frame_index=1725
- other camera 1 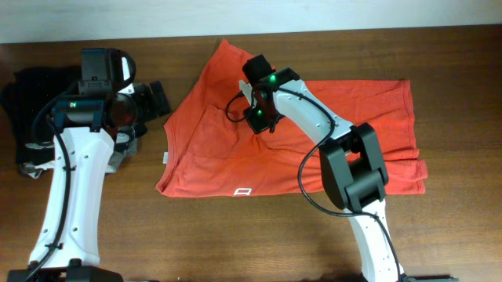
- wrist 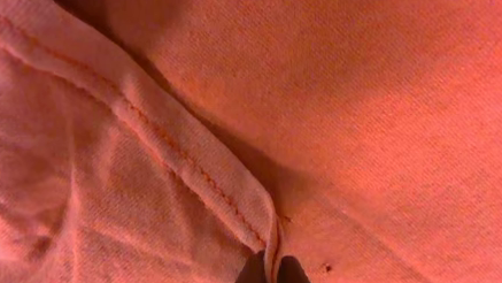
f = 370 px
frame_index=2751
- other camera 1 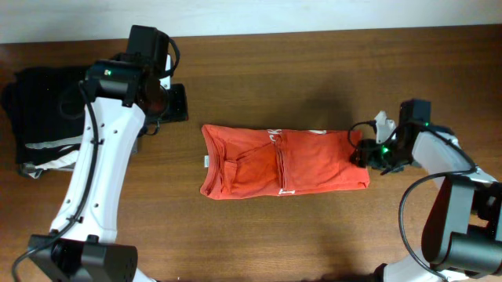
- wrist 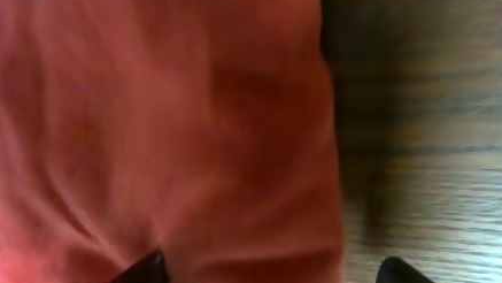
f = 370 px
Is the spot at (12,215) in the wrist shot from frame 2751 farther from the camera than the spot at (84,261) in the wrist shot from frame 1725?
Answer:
Yes.
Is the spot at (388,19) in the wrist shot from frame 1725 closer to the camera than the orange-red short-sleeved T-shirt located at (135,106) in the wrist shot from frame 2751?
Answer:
Yes.
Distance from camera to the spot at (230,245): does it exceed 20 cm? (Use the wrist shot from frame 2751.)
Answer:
No.
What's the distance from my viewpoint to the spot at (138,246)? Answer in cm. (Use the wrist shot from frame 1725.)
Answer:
10.8 cm.
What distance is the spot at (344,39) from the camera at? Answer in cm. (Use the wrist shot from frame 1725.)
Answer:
9.0 cm.
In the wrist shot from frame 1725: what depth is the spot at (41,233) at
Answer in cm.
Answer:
11.3 cm.
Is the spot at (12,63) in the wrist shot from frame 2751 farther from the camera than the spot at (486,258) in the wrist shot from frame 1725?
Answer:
Yes.
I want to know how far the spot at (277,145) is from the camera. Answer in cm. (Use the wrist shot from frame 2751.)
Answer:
9.7 cm.
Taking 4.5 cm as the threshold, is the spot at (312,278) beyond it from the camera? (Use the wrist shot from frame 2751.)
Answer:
Yes.
